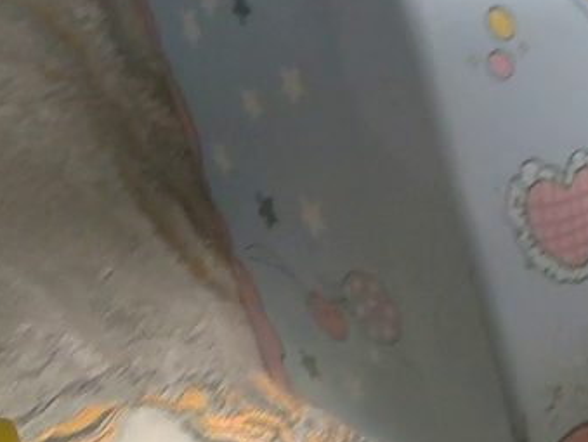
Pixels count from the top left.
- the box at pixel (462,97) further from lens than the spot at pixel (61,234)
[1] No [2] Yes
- 1
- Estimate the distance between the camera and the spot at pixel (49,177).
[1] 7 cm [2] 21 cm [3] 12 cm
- 3
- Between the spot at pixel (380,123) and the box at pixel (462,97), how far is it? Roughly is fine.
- 1 cm
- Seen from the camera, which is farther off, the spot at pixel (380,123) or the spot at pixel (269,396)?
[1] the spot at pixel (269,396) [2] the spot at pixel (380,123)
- 1
